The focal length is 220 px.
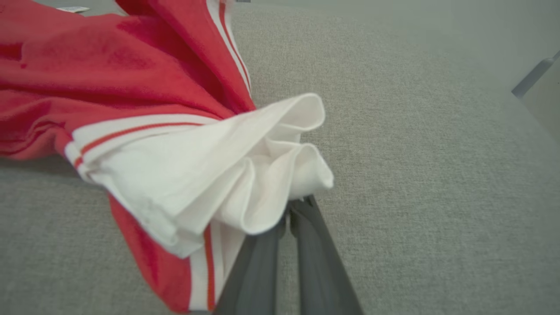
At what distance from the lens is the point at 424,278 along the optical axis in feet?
0.35

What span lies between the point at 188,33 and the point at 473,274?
19.6 cm

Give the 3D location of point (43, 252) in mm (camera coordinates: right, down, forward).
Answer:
(-118, 49, 100)

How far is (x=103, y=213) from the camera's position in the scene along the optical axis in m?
0.11

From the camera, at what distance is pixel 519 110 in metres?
0.20

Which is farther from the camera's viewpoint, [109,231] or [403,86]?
[403,86]

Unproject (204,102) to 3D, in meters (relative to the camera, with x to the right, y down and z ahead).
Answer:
(-0.039, -0.028, 0.112)

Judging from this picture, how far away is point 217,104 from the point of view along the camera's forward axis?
117 mm

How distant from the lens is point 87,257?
102 millimetres

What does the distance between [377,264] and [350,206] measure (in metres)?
0.03

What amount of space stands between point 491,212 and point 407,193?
0.182 ft

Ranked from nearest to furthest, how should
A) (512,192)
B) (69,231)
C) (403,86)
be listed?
(69,231)
(512,192)
(403,86)

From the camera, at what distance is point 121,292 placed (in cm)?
9.6

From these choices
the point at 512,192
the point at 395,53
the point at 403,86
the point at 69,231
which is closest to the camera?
the point at 69,231

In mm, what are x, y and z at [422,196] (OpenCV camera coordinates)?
(89, 25, 132)

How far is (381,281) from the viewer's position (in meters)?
0.11

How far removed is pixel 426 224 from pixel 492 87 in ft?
0.67

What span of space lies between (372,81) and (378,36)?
4.34 inches

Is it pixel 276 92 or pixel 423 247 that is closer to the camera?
pixel 423 247

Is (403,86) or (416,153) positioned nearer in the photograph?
(416,153)

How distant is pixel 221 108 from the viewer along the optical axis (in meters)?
0.12

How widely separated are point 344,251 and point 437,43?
302 mm

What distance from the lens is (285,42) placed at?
225mm
